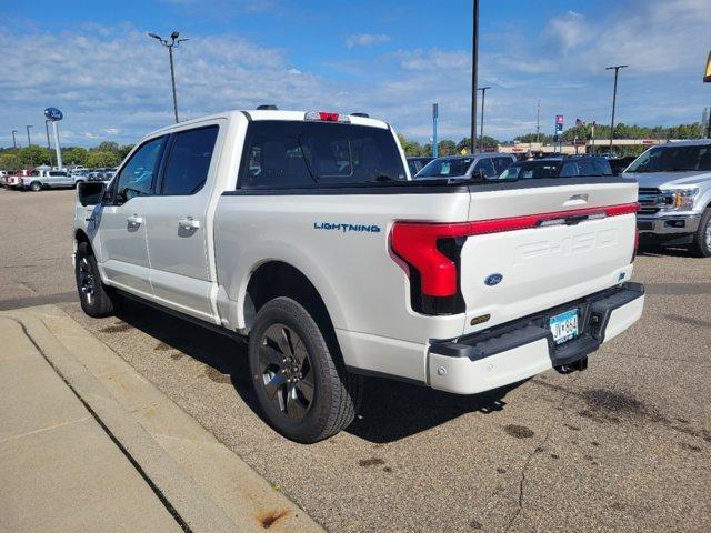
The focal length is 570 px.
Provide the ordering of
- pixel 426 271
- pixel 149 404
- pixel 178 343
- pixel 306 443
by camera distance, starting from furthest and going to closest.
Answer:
pixel 178 343
pixel 149 404
pixel 306 443
pixel 426 271

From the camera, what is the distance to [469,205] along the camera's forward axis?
2.49 m

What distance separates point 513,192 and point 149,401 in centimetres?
288

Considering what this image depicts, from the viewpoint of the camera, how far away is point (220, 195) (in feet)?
12.3

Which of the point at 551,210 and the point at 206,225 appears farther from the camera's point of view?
the point at 206,225

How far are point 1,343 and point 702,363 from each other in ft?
20.1

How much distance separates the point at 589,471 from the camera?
2998 millimetres

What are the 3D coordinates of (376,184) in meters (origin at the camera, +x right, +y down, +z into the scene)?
(0.11, -0.42, 2.90)

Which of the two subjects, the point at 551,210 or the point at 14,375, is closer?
the point at 551,210

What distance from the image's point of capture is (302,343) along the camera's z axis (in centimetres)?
319

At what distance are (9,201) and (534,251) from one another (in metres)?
35.1

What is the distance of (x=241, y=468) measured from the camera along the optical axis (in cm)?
310

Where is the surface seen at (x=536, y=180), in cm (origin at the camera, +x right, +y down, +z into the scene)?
(94, -45, 295)

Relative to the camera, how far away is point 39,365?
470 cm

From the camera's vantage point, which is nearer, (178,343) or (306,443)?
(306,443)

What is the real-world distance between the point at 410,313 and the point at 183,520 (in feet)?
4.65

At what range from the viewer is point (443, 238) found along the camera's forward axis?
2477 mm

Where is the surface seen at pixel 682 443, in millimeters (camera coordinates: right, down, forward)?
(1875, 1015, 3258)

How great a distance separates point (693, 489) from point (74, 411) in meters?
3.69

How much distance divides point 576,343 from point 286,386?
1.70 m

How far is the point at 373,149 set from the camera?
15.4 feet

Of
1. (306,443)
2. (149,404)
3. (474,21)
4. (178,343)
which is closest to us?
(306,443)

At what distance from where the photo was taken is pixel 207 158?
4.04 meters
